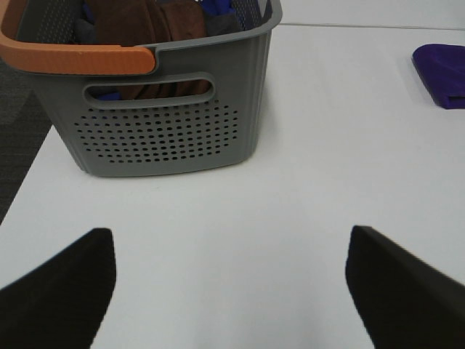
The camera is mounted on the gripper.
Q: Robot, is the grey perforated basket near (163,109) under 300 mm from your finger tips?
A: Yes.
